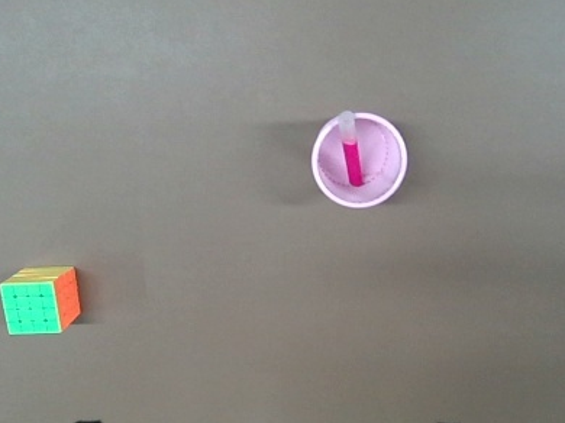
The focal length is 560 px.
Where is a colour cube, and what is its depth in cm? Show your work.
Position in the image: (42, 294)
Endpoints: (36, 267), (44, 332)
Size in pixels = √((44 - 36)² + (332 - 267)²) = 65 px
Physical size ≈ 7.8 cm
Distance = focal length · physical size / size in pixels = 560 · 7.8 / 65 = 67.2 cm
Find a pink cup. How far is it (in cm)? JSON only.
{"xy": [383, 152], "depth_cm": 61.3}
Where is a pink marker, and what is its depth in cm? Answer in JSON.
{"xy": [348, 120], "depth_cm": 55.5}
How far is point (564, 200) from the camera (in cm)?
64.2
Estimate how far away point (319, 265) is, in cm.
66.4
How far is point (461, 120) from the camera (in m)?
0.620
